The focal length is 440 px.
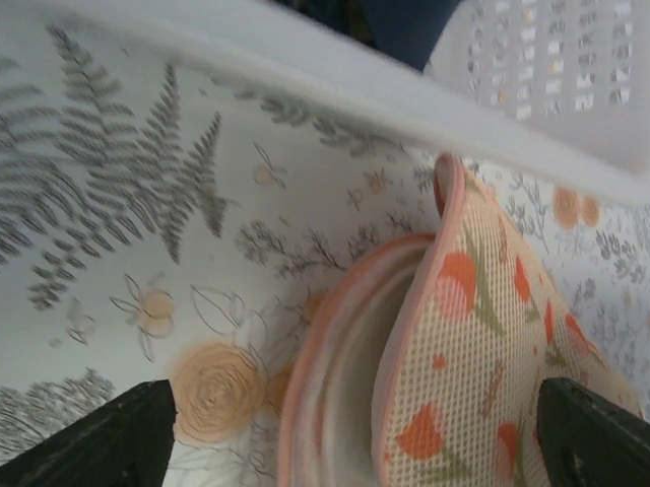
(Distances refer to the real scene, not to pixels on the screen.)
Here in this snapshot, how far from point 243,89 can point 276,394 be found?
131 millimetres

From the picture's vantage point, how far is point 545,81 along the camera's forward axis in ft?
0.682

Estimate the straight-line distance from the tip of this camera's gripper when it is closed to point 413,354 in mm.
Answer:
48

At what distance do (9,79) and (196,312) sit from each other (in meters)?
0.099

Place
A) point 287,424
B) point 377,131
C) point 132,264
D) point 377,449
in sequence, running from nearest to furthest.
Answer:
point 377,449
point 132,264
point 287,424
point 377,131

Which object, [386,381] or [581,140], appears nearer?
[386,381]

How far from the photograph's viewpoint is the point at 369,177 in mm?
223

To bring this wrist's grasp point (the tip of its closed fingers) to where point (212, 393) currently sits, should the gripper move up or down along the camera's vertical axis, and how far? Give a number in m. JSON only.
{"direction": "down", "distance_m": 0.025}

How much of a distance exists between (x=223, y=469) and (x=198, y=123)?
0.139m

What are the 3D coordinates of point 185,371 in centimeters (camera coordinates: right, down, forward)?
(-5.3, 4.9, 17.1)

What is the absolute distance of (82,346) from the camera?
15.3cm

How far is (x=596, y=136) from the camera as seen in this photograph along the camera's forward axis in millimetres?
188

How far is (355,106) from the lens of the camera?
0.288 ft

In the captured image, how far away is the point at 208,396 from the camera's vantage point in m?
0.176

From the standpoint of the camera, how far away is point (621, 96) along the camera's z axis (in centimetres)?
18.5

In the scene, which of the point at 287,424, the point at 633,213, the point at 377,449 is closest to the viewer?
the point at 377,449

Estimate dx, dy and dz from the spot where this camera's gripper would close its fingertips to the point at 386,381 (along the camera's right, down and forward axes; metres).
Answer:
(0.013, 0.010, 0.044)

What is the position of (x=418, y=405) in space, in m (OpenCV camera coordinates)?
(0.030, 0.052, 0.140)

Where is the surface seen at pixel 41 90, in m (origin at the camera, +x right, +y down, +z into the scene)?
(-0.093, -0.050, 0.147)

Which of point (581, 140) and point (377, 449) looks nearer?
point (377, 449)

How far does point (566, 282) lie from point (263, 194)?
258mm

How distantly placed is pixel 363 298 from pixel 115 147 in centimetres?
11.1

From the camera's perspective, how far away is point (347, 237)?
0.215m

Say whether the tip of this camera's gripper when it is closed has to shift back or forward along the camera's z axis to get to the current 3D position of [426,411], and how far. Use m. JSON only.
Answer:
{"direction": "forward", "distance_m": 0.046}

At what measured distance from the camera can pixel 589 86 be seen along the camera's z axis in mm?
195

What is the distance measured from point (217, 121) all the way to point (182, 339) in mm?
87

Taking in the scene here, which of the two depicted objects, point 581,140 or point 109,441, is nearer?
point 109,441
